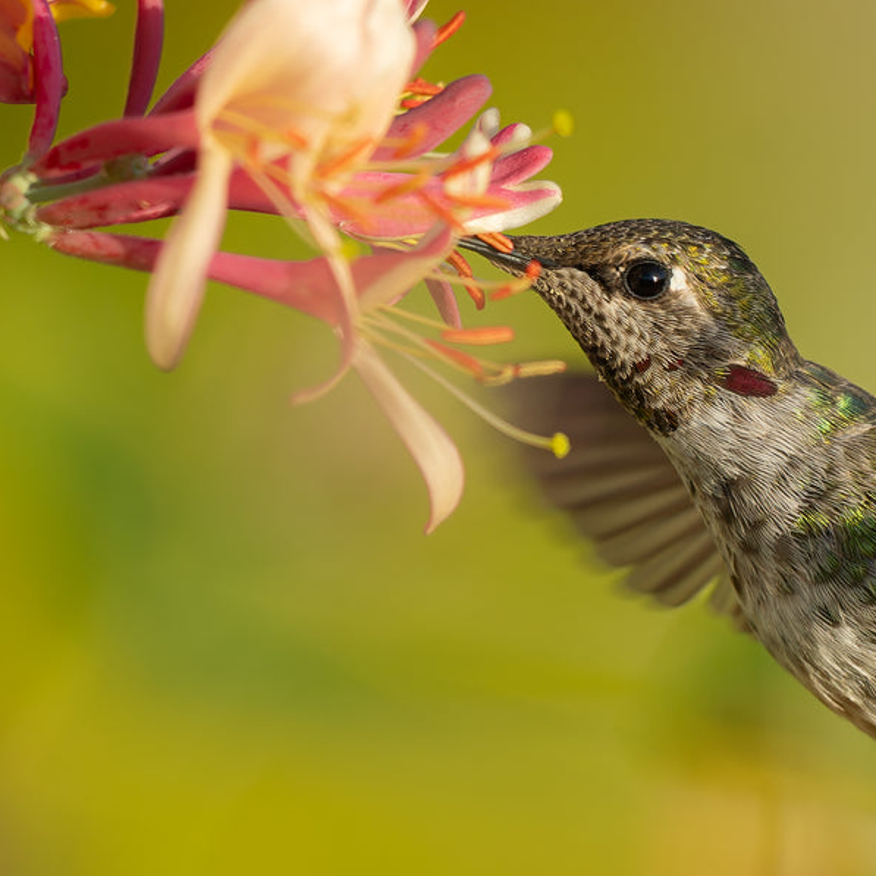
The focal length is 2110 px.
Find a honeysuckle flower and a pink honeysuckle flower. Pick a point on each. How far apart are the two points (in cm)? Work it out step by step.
Honeysuckle flower: pixel (366, 332), depth ~ 17.2 cm
Pink honeysuckle flower: pixel (314, 169), depth ~ 15.5 cm
Offset in the image plane ~ 1.1 cm
Depth offset = 17.2 - 15.5 = 1.7 cm
Straight-line distance = sqrt(offset in the image plane**2 + depth offset**2) = sqrt(1.1**2 + 1.7**2) = 2.0 cm
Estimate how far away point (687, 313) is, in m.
0.207
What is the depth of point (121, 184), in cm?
15.7
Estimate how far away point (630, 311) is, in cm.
20.5
